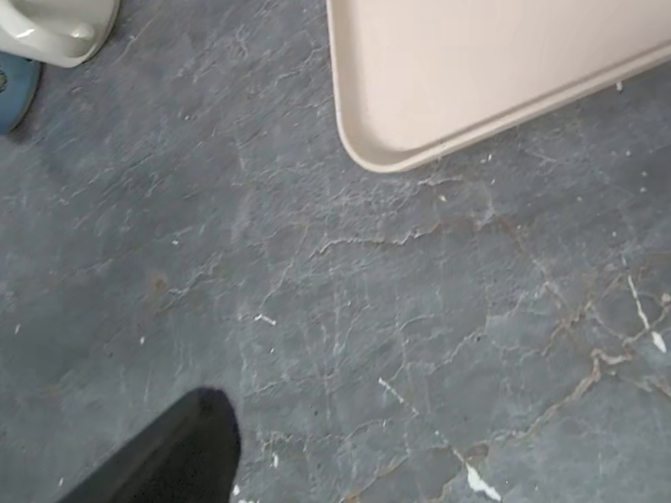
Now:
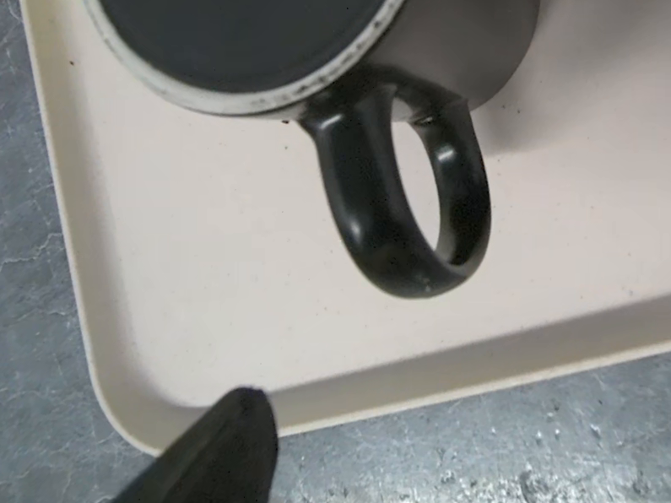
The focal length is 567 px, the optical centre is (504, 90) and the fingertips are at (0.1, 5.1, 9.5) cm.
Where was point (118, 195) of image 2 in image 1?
[363, 8]
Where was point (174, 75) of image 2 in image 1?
out of view
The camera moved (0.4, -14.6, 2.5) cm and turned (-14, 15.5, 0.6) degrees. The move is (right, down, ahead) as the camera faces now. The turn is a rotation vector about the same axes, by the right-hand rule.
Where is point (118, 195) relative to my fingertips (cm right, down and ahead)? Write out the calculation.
Match in image 1: (363, 8)
Lens distortion: small
With the camera's turn undone = (363, 8) rotated by (14, -15.5, -0.6) degrees = (163, -160)
Disparity in y = -160 - 195 = -355 px
Pixels from centre = -160 - 90 = -250 px
Depth = (focal length × move down - pixels from centre × move ahead) / disparity = (567 × (-14.6) - (-250) × 2.5) / (-355) = (-8278.2 - (-625)) / (-355) = -7653.2 / (-355) = 21.6 cm
Right of the camera ≈ -14.8 cm
Down from the camera ≈ 3.7 cm
From the fingertips = (right, down, depth) - fingertips = (-14.8, 3.7, 21.6) - (0.1, 5.1, 9.5) = (-14.9, -1.4, 12.1) cm
Between the fingers? no
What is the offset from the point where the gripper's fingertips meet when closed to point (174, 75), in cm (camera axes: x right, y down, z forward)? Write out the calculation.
Match in image 1: out of view, so can't triangulate
Depth by eye ≈ 10.7 cm
Right of the camera = (x - centre x) × depth / focal length = (174 - 504) × 10.7 / 567 = -6.2 cm
Down from the camera = (y - centre y) × depth / focal length = (75 - 90) × 10.7 / 567 = -0.3 cm
From the fingertips = (right, down, depth) - fingertips = (-6.2, -0.3, 10.7) - (0.1, 5.1, 9.5) = (-6.3, -5.4, 1.2) cm
Between the fingers? no
